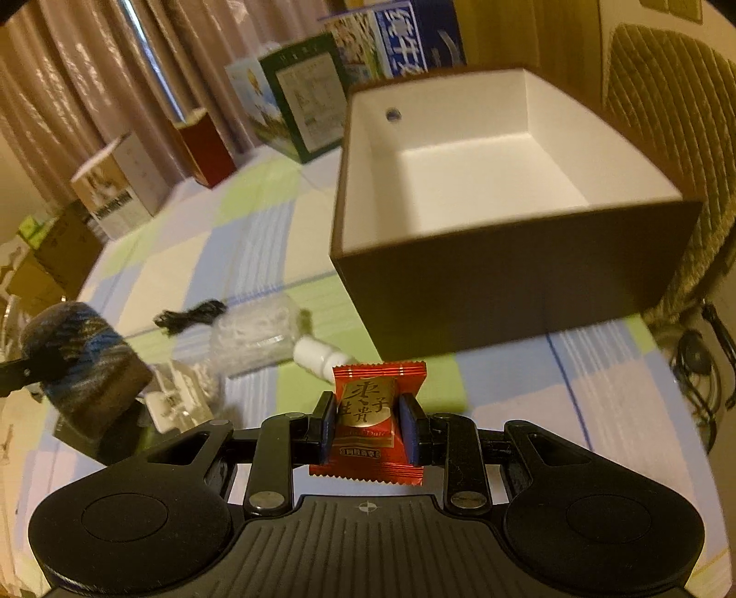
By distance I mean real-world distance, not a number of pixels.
> Find the distance between point <347, 305> and point <552, 198>.
253 mm
> Give the depth of point <581, 137> relative to the camera.
270 mm
> depth from camera for point <395, 371>
128 mm
> Straight-line distance, point <395, 371> to point <581, 137>?
330 mm
> Range to point <347, 305>?
314 mm
